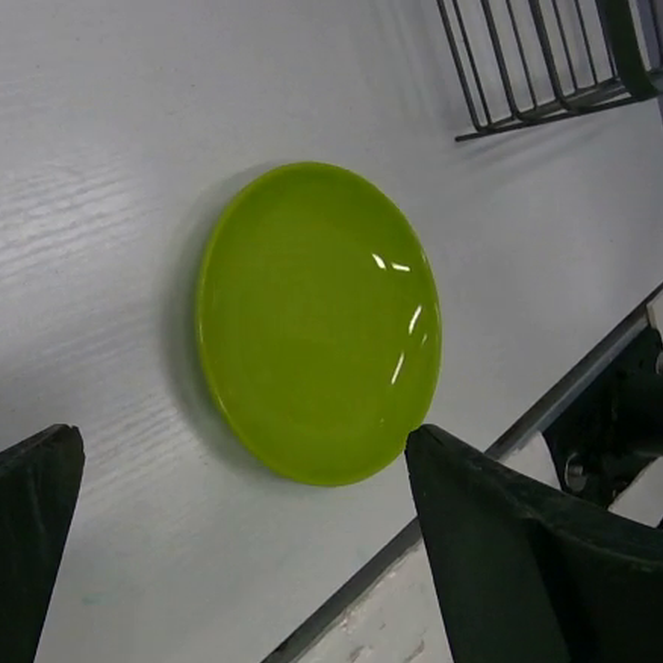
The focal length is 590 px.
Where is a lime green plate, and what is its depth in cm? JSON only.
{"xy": [318, 324], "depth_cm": 28.5}
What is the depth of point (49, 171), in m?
0.22
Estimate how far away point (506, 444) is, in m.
0.39
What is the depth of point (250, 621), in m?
0.26
